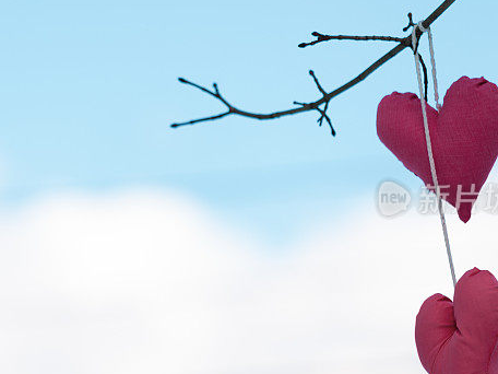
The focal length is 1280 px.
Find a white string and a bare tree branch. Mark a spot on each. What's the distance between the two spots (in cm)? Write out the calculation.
White string: at (426, 132), depth ≈ 76.3 cm
Bare tree branch: at (346, 38), depth ≈ 72.3 cm
Gap in the image plane ≈ 7.3 cm
Depth gap = 76.3 - 72.3 = 4.0 cm
Distance = √(gap in the image plane² + depth gap²) = √(7.3² + 4.0²) = 8.3 cm
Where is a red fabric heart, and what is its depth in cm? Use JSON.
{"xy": [464, 342], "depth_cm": 72.4}
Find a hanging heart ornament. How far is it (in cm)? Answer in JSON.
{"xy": [449, 138], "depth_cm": 77.2}
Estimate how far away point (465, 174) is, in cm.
76.5
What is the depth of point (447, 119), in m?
0.778
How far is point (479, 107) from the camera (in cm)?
76.4
